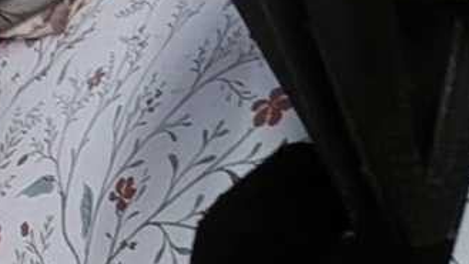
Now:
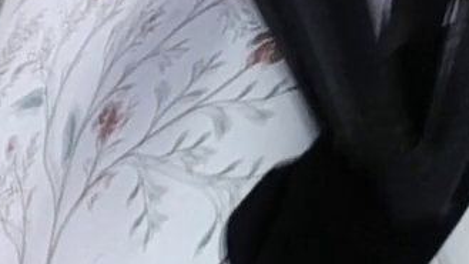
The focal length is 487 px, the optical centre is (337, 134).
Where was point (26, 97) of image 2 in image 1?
[34, 185]
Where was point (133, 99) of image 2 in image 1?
[144, 173]
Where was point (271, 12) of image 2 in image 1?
[286, 65]
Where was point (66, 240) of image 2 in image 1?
out of view
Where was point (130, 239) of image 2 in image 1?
out of view
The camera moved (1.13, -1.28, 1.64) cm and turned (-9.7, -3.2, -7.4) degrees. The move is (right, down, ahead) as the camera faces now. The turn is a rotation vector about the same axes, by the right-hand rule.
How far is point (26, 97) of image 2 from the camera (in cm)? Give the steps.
In image 1: (34, 185)
Lens distortion: too large to triangulate
Estimated depth ≈ 20.8 cm
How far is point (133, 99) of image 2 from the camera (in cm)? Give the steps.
In image 1: (144, 173)
Lens distortion: too large to triangulate
Estimated depth ≈ 17.9 cm
